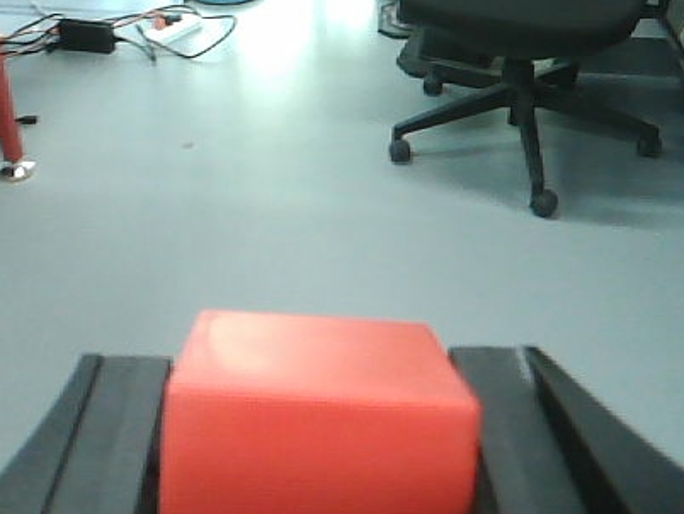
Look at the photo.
- the magnetic block @ (317, 470) depth: 0.09 m
- the spot at (475, 17) or the spot at (390, 111) in front: The spot at (475, 17)
- the magnetic block @ (317, 470)–the spot at (89, 109) distance: 2.29 m
- camera depth of the spot at (89, 109): 2.23 m
- farther of the spot at (461, 152) and the spot at (672, 392): The spot at (461, 152)
- spatial distance the spot at (475, 17) to the spot at (570, 104): 0.46 m
- the spot at (570, 104) observed depth: 2.00 m
